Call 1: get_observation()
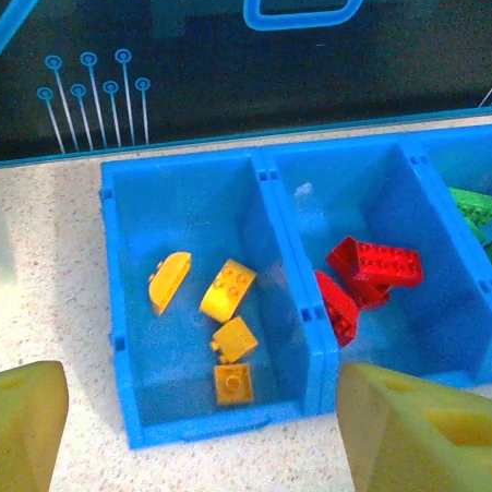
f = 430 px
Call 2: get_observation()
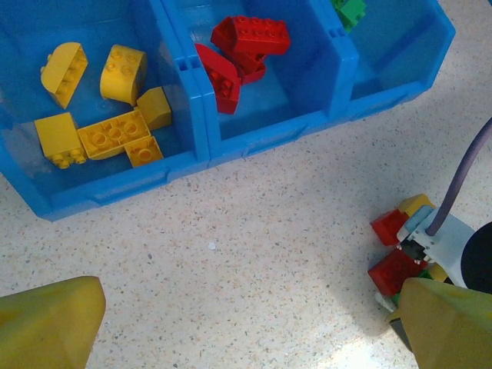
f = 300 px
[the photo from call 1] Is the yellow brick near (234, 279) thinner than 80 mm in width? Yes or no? yes
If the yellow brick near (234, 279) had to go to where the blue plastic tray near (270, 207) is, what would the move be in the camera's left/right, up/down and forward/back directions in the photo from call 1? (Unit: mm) right 29, up 68, back 38
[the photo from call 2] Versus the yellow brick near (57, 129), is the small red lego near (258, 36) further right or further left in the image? right
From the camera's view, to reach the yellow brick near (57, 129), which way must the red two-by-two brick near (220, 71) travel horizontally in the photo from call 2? left
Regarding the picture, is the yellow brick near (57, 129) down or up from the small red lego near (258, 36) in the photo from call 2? down
